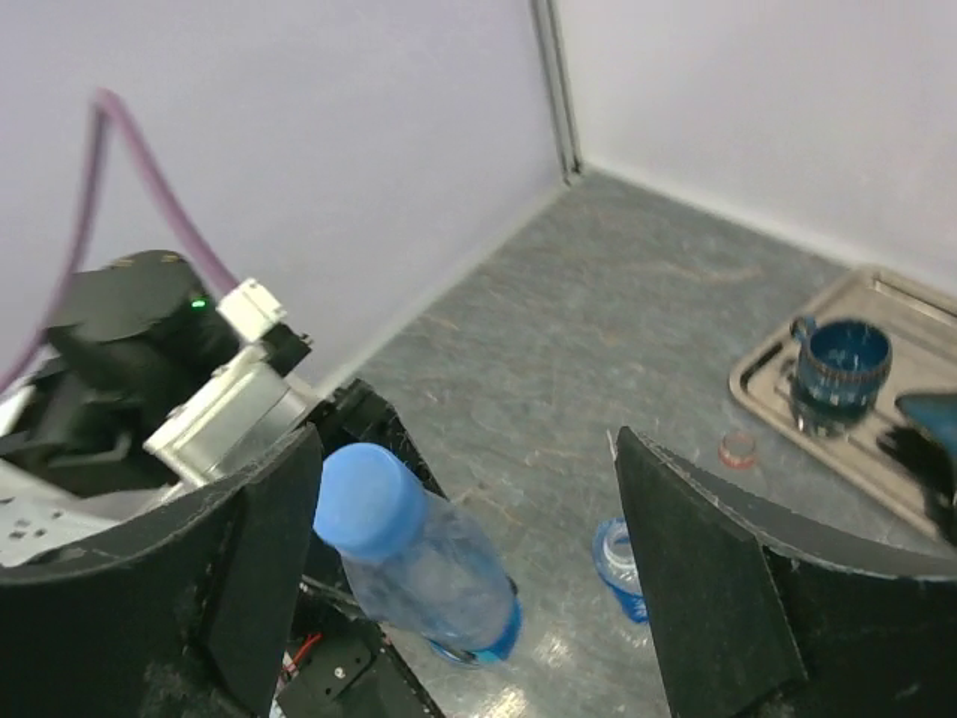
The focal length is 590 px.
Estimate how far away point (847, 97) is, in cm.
62.6
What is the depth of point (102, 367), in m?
0.254
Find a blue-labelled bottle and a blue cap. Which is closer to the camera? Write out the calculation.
Blue-labelled bottle: at (426, 575), depth ≈ 20.7 cm
Blue cap: at (370, 515), depth ≈ 17.0 cm
Depths: 17.0 < 20.7
Closer: blue cap
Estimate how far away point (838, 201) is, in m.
0.713
